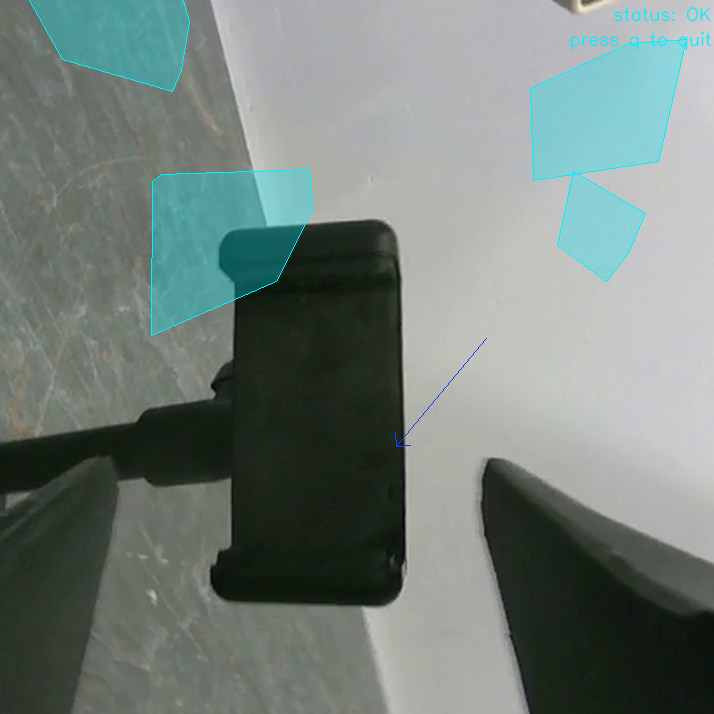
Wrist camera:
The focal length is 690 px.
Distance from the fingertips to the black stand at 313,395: 2 cm.
